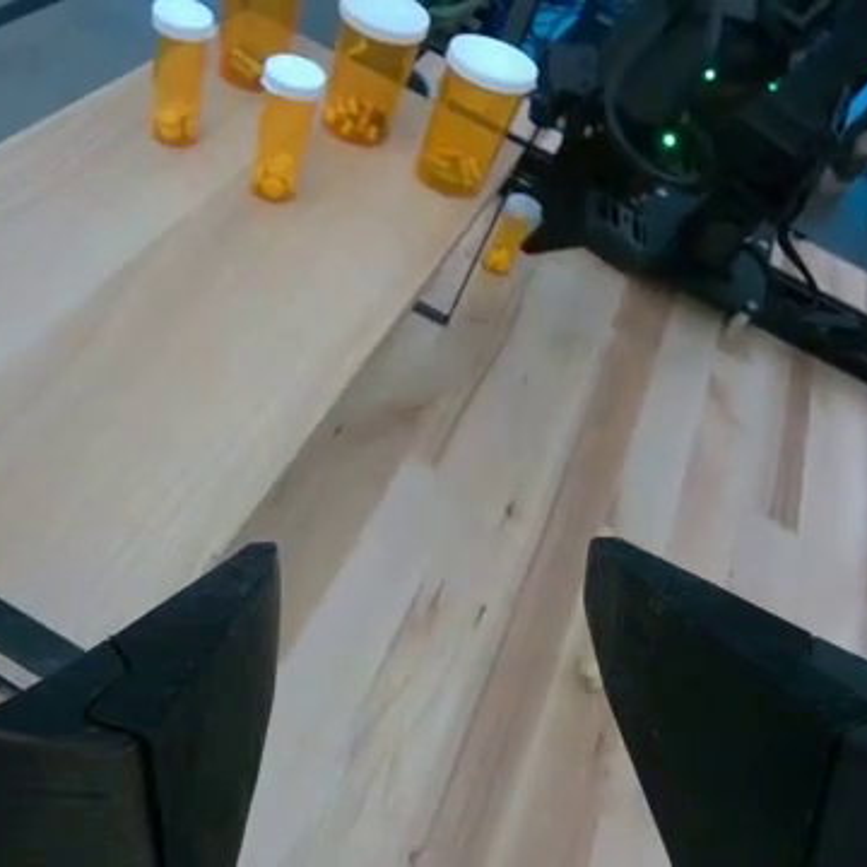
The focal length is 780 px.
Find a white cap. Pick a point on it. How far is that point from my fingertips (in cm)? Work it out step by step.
Where the fingertips would meet: pixel (434, 577), depth ≈ 11.0 cm
White cap: pixel (485, 59), depth ≈ 37.6 cm
Forward = object depth - fingertip depth = 37.6 - 11.0 = 26.6 cm
Right of the fingertips ≈ 5.0 cm
Down from the fingertips ≈ -20.4 cm
Distance = √(forward² + right² + down²) = √(26.6² + 5.0² + (-20.4)²) = 33.9 cm
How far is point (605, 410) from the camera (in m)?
0.57
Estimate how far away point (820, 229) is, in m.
2.67
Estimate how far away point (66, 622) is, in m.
0.23
